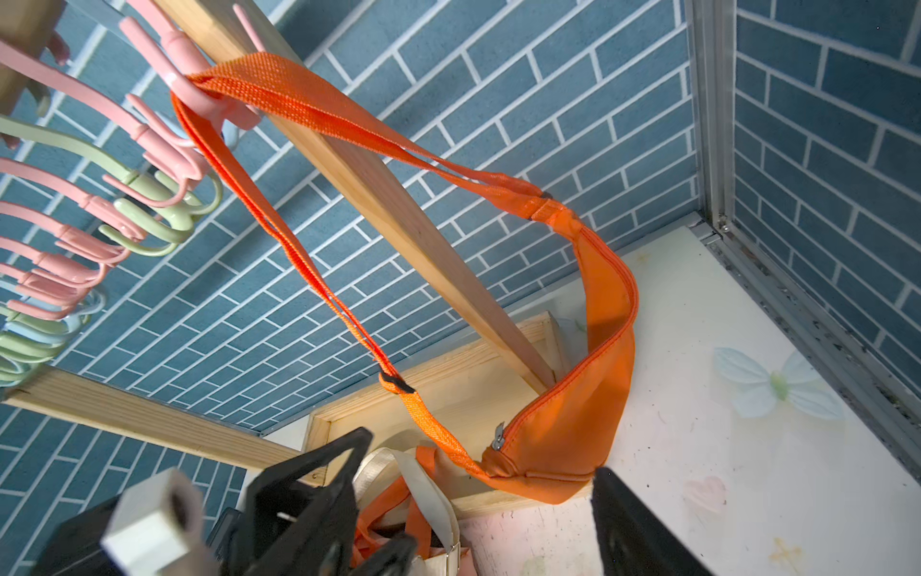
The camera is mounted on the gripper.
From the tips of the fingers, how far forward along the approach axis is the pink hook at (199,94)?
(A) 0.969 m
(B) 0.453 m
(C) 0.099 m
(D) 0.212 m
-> C
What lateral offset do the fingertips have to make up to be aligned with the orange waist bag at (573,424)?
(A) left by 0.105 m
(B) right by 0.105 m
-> B
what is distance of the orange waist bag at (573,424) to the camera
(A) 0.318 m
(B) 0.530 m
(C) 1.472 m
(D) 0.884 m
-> A
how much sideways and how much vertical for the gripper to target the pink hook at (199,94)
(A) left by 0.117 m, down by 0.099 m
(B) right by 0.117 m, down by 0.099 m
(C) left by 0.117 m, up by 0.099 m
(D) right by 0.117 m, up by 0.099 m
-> C
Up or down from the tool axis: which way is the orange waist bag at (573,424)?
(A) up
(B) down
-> B
